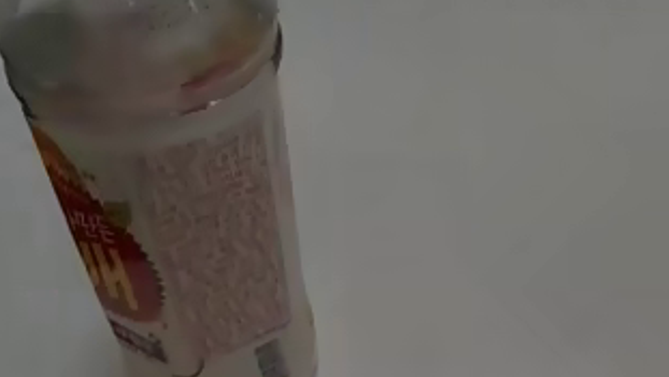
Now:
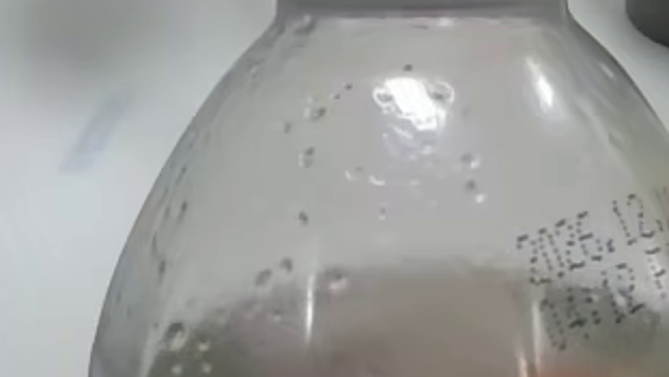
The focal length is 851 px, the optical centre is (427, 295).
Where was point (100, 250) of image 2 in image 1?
hidden
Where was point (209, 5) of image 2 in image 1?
out of view
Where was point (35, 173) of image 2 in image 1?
out of view
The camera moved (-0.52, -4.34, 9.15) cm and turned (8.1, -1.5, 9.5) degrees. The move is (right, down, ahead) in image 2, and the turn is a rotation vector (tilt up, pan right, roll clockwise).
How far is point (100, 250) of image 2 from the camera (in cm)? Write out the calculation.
In image 1: hidden, so can't triangulate
Estimated depth ≈ 39.0 cm
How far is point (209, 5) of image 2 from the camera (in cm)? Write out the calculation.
In image 1: out of view, so can't triangulate
Estimated depth ≈ 59.6 cm
